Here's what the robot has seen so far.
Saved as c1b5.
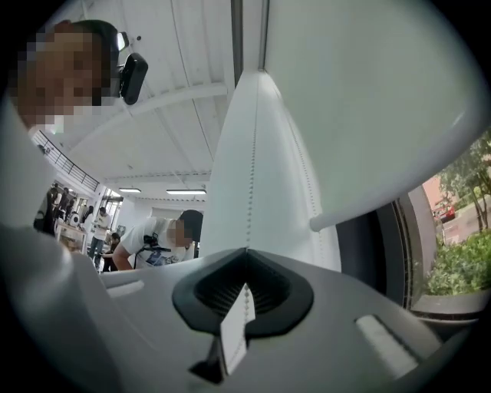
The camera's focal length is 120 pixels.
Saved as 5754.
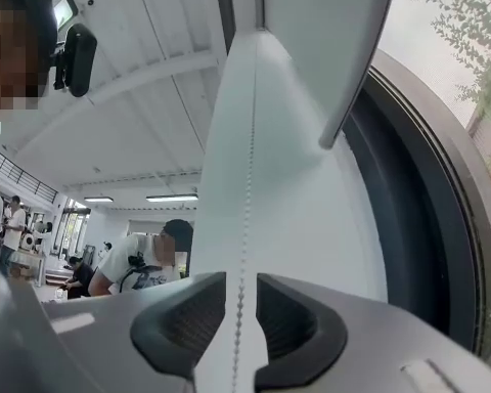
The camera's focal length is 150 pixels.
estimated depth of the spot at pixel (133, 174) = 2.76 meters
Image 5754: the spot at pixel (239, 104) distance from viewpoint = 0.28 meters
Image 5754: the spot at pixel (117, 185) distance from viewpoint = 2.92 meters
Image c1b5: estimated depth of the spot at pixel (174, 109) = 1.31 meters
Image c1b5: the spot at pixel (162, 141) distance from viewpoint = 1.82 meters
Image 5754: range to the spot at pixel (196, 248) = 0.17 meters
